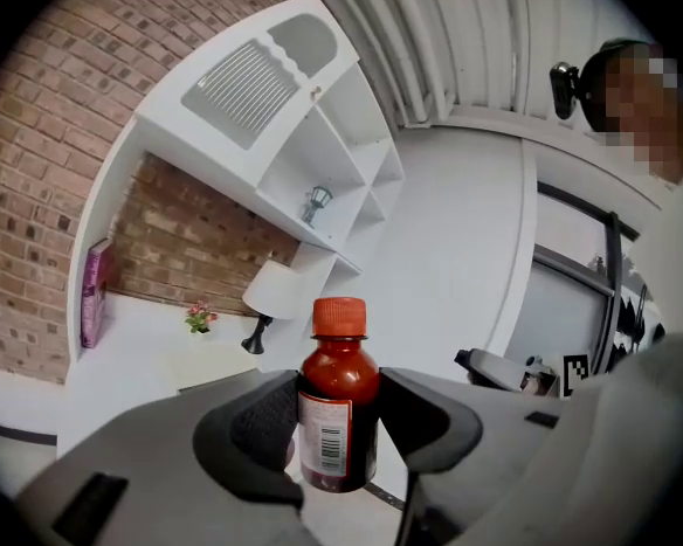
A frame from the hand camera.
Query: distance camera the point at (350,240)
Result: ~103.8 centimetres
Query: What depth does the camera see the point at (434,345) at?
Result: ~82.8 centimetres
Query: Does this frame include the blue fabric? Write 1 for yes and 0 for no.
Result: 0
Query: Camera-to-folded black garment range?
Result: not in frame
Query: Figure out whether the small dark-red bottle or the point at (239,243) is nearer the camera.
Result: the small dark-red bottle
